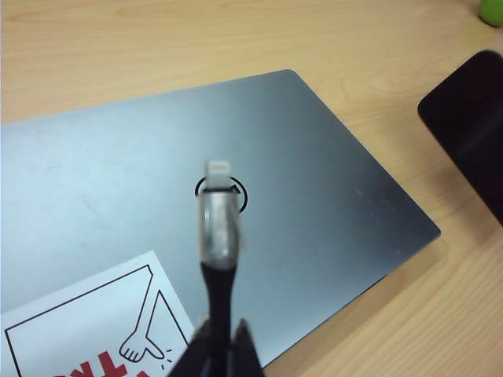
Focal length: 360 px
[request] Test item: indicate whether the phone at pixel column 471, row 126 is located left or right of the gripper. Format: JSON
[reply] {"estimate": "right"}
[request] From this vantage point, how far off is the phone at pixel column 471, row 126? I need it in centimetres. Format: JSON
[reply] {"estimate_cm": 32.1}
